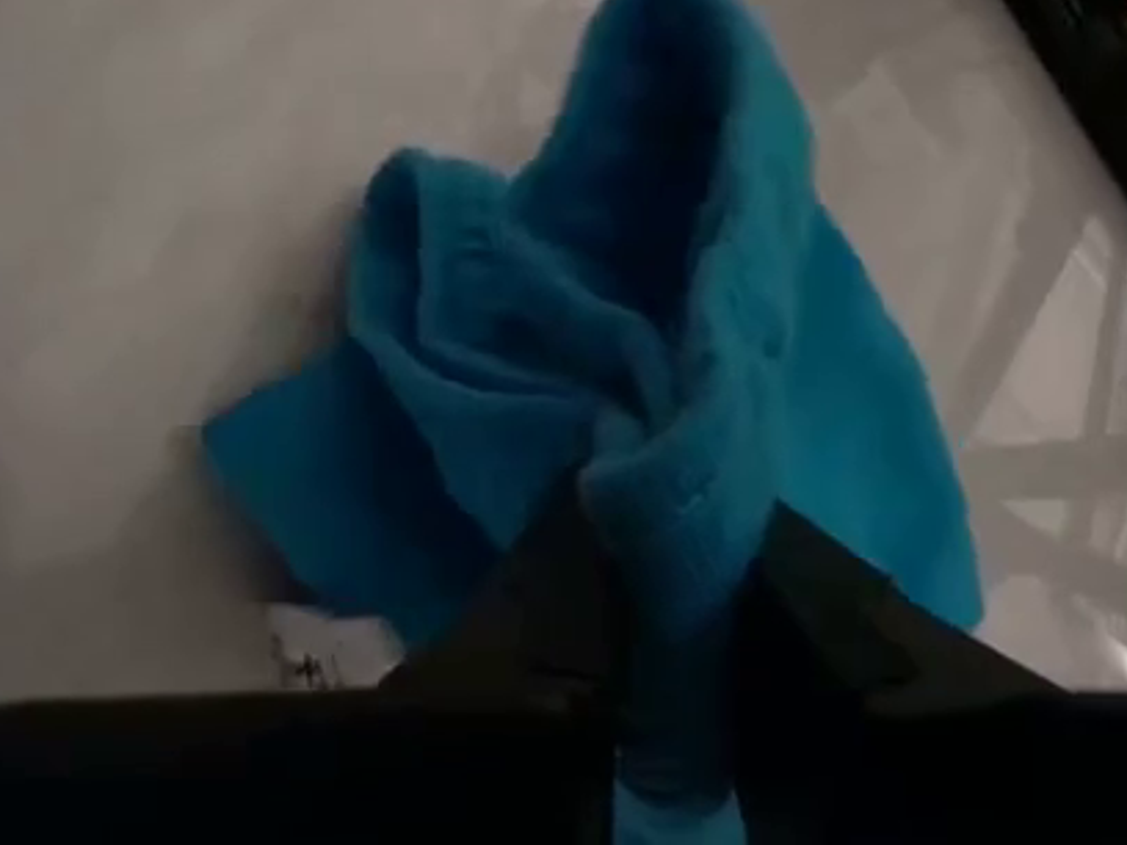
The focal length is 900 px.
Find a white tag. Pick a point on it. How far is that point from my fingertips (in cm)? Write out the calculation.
Where the fingertips would meet: at (690, 513), depth ≈ 11.0 cm
White tag: at (338, 653), depth ≈ 15.6 cm
Forward = object depth − fingertip depth = 15.6 − 11.0 = 4.6 cm
Right of the fingertips ≈ -5.7 cm
Down from the fingertips ≈ 3.3 cm
Straight-line distance = √(forward² + right² + down²) = √(4.6² + (-5.7)² + 3.3²) = 8.0 cm
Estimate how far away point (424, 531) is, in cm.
15.8
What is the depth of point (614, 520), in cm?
7.6
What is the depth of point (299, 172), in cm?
17.5
